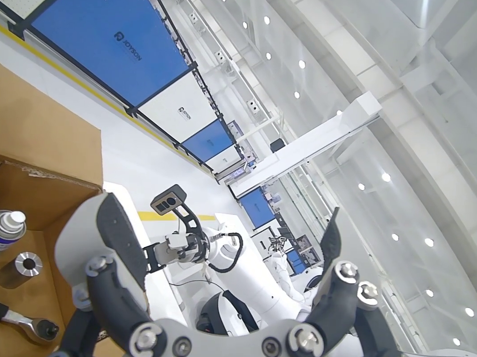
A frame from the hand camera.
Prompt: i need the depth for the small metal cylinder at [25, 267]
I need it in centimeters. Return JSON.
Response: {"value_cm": 30.2}

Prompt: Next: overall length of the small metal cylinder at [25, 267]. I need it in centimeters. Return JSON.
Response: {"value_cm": 6.2}

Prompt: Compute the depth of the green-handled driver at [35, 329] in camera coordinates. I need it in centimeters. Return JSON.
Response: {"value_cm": 28.4}

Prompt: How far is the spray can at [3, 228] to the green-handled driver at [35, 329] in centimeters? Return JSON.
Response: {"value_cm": 15.6}

